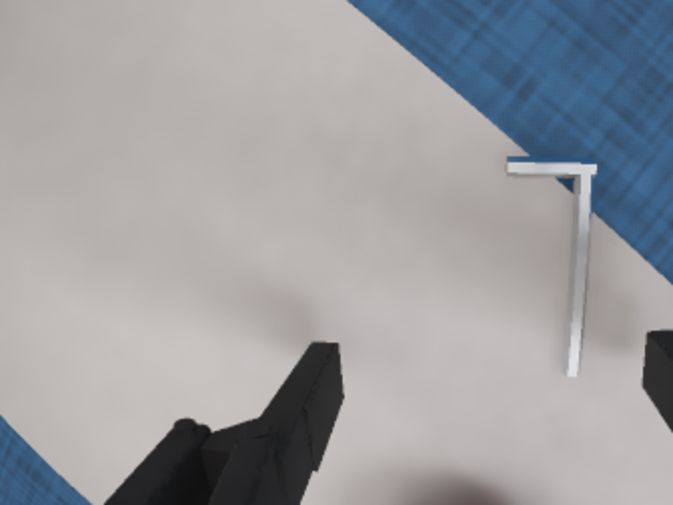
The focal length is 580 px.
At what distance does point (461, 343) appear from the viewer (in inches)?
6.39

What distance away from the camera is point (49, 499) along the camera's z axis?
0.226 metres

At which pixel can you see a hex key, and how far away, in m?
(579, 239), 0.143 m

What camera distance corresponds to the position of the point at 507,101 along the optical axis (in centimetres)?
14.4

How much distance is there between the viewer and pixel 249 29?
15.4 centimetres

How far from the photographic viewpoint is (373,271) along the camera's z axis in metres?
0.163

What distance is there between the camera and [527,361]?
0.523 feet

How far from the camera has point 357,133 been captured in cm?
15.4
